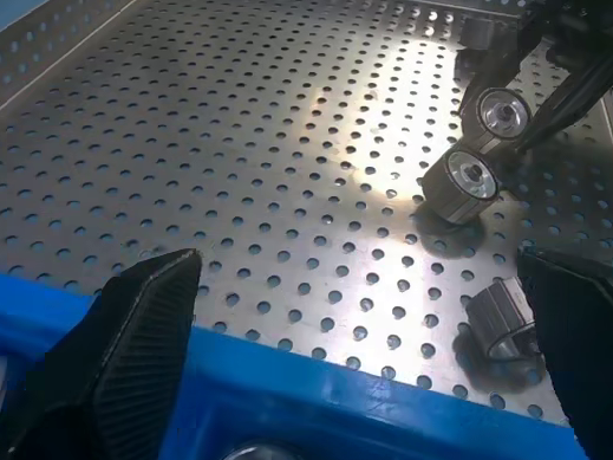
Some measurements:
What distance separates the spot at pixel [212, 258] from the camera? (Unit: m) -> 0.230 m from the camera.
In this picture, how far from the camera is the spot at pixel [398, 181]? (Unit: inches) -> It's about 10.6 in away.
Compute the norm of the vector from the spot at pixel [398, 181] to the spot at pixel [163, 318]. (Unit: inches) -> Around 8.2 in, point to point.
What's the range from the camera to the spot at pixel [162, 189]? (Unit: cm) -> It's about 26.1 cm away.
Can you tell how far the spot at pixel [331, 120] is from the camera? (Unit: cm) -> It's roughly 30.5 cm from the lens.
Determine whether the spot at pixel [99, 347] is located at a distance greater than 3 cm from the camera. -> Yep
